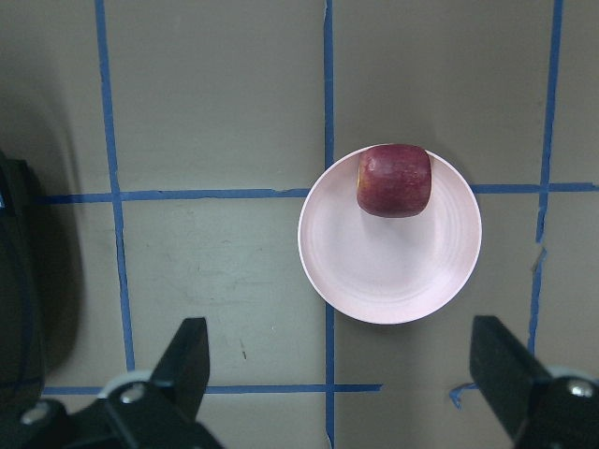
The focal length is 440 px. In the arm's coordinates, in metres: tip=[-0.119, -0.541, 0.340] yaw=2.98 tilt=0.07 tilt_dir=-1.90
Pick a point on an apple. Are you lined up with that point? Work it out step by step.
Apple: pixel (393, 181)
Going straight down, the gripper lands at: (321, 218)
Offset right in the image ~ 0.067 m
Offset up in the image ~ 0.042 m
Image right, in the arm's axes = (cos(yaw), sin(yaw)) = (cos(2.98), sin(2.98)) = (-0.987, 0.161)
Image up, in the arm's axes = (-sin(yaw), cos(yaw)) = (-0.161, -0.987)
Move = offset right * image right + offset up * image up = 0.067 * (-0.987, 0.161) + 0.042 * (-0.161, -0.987) = (-0.073, -0.031) m
Goal = tip + move = (-0.119, -0.541) + (-0.073, -0.031) = (-0.192, -0.572) m
Distance to move = sqrt((-0.073)**2 + (-0.031)**2) = 0.079 m
Lined up (within 0.02 m)? 0.079 >= 0.02, so no
